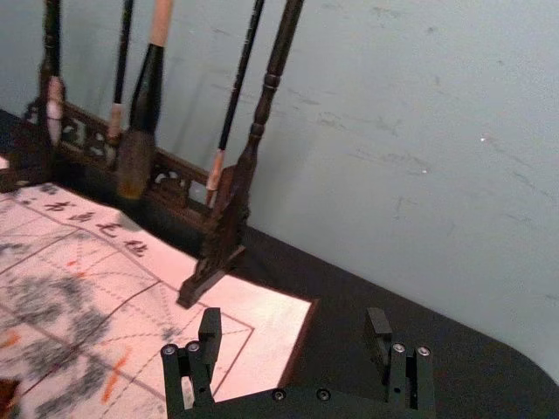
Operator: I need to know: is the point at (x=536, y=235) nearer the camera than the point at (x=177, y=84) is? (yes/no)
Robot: Yes.
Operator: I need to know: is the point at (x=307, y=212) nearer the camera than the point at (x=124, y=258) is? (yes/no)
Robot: No.
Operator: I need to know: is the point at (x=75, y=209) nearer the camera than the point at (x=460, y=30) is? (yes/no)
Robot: No.
